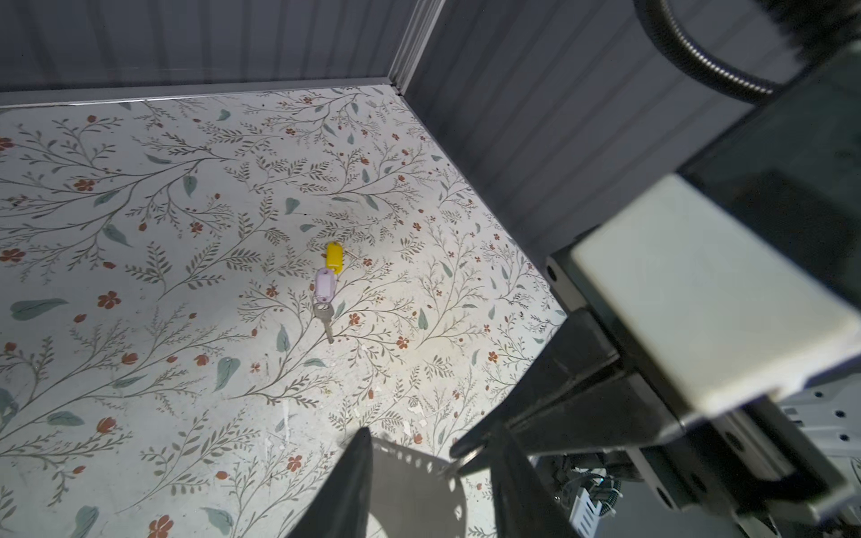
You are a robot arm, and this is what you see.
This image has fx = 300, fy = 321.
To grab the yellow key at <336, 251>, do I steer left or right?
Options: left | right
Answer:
left
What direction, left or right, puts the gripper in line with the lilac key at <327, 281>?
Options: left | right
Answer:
left
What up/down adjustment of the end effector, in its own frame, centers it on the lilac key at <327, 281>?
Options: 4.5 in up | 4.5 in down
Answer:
4.5 in down
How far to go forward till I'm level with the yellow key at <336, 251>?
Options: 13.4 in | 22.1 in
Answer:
13.4 in
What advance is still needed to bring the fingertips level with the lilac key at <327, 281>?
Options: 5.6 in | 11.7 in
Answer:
11.7 in
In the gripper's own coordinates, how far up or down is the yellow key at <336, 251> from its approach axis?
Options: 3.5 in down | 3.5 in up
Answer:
3.5 in down
